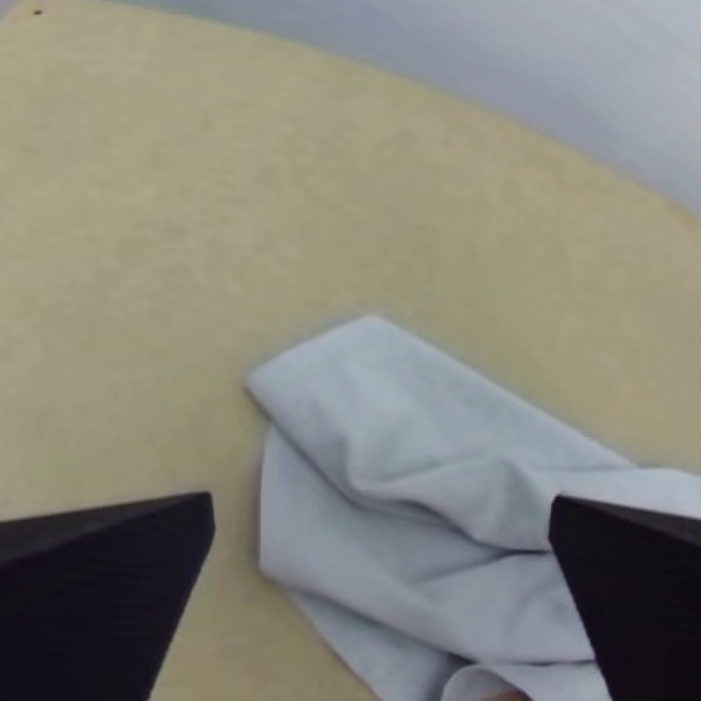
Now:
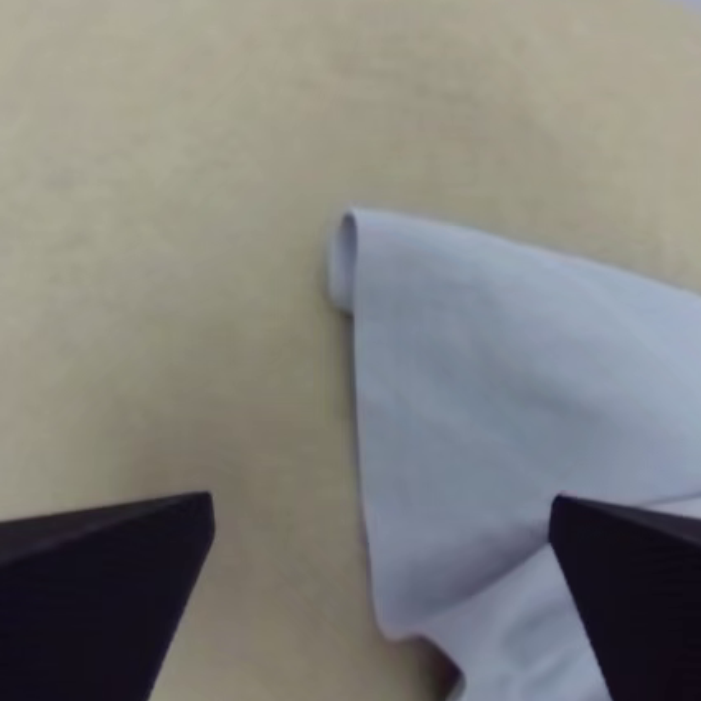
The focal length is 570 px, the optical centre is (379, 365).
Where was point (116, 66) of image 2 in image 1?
[217, 169]
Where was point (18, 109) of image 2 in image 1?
[152, 179]
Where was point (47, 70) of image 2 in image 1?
[172, 158]
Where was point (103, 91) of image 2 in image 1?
[208, 183]
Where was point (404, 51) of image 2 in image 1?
[398, 194]
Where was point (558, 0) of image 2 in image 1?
[515, 166]
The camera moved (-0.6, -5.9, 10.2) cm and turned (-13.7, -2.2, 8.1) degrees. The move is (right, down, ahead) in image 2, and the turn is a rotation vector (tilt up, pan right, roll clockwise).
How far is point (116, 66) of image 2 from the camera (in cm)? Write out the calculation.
Match in image 1: (217, 169)
Lens distortion: too large to triangulate
Depth by eye ~ 16.5 cm
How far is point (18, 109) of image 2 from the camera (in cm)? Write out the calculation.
Match in image 1: (152, 179)
Lens distortion: too large to triangulate
Depth by eye ~ 15.2 cm
